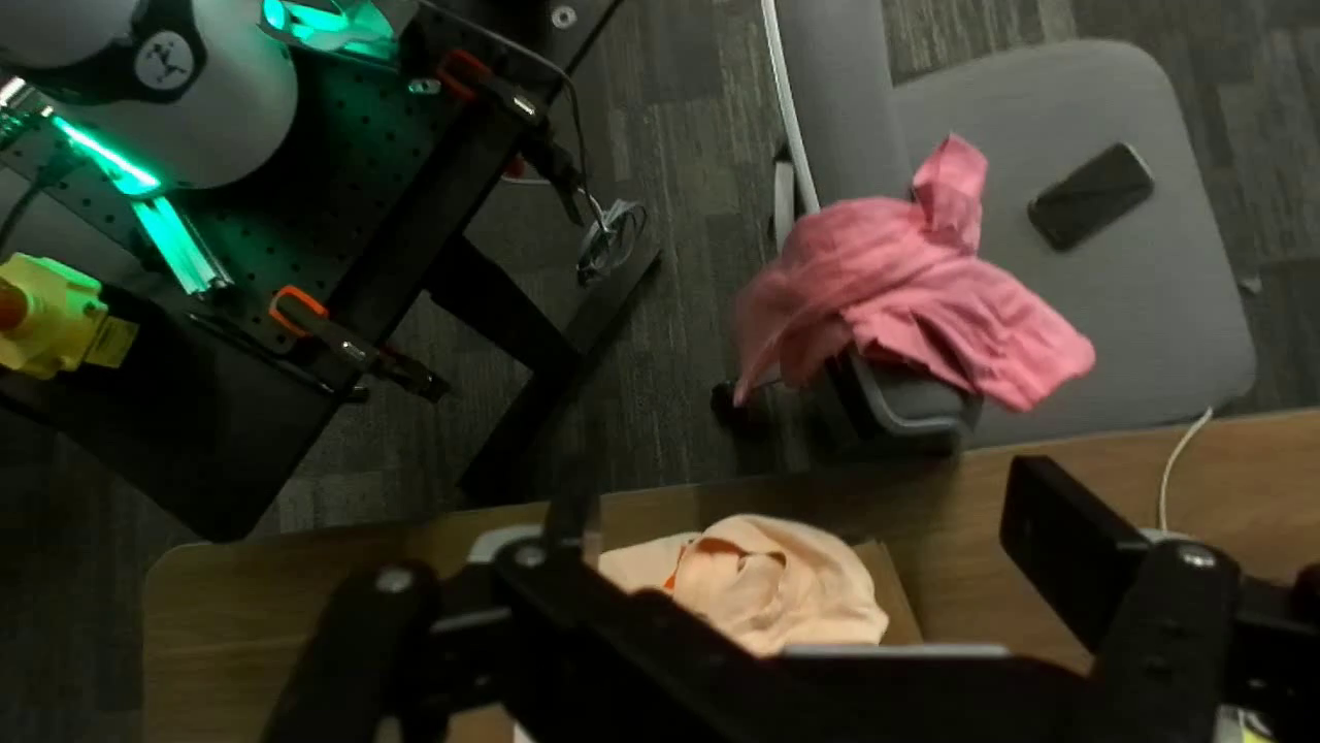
Query: Quick check: the phone located at (1107, 187) wider than 10 centimetres?
Result: No.
Query: What's your best estimate of how long the phone located at (1107, 187) is? A rough figure will do. Spell it out.
Result: Sixteen centimetres.
Query: What's the range from the camera to the peach garment located at (767, 576)? A rough figure will do. Spell it out.
Result: Fifty centimetres.
